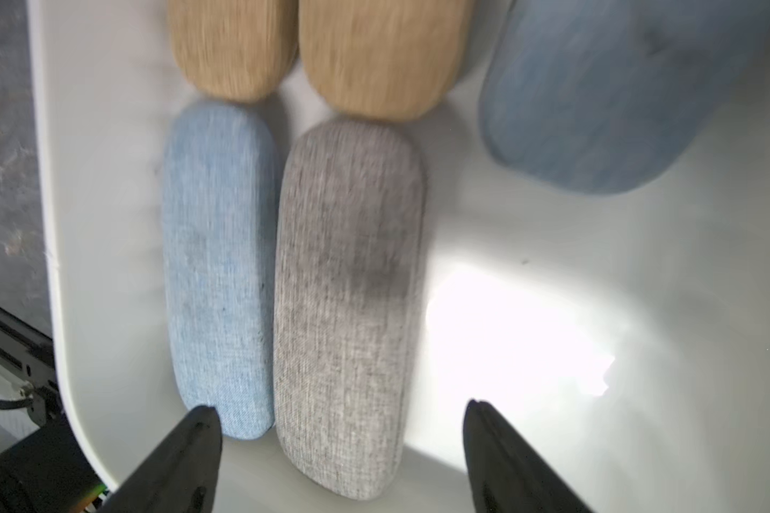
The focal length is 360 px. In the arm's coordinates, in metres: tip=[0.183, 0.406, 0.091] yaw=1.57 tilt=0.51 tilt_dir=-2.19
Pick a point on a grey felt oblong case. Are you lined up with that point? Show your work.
Grey felt oblong case: pixel (346, 286)
Going straight down, the gripper lands at: (397, 337)
Gap right in the image ≈ -0.021 m
Gap up in the image ≈ 0.017 m
Image right, in the arm's axes = (cos(yaw), sin(yaw)) = (cos(1.57), sin(1.57)) = (0.001, 1.000)
Image up, in the arm's axes = (-sin(yaw), cos(yaw)) = (-1.000, 0.001)
Move = gap right * image right + gap up * image up = -0.021 * (0.001, 1.000) + 0.017 * (-1.000, 0.001) = (-0.017, -0.021) m
Goal = tip + move = (0.183, 0.406) + (-0.017, -0.021) = (0.166, 0.385) m
Distance to move = sqrt((-0.017)^2 + (-0.021)^2) = 0.027 m
Lined up (within 0.02 m)? 0.027 >= 0.02, so no
